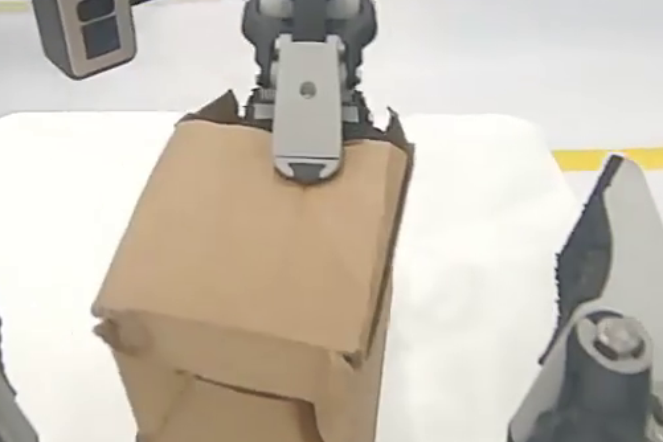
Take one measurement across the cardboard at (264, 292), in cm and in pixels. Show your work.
Actual size ≈ 7.6 cm
Edge pixels: (107, 272), (388, 309)
Size in pixels = √((388 - 107)² + (309 - 272)²) = 283 px
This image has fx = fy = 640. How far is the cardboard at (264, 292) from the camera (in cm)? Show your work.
Distance from the camera = focal length · actual size / size in pixels = 640 · 7.6 / 283 = 17.2 cm
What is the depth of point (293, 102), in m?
0.201
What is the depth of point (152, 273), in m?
0.173
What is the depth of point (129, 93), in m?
2.205
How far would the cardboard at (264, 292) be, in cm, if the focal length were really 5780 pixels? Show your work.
Distance from the camera = focal length · actual size / size in pixels = 5780 · 7.6 / 283 = 155.2 cm
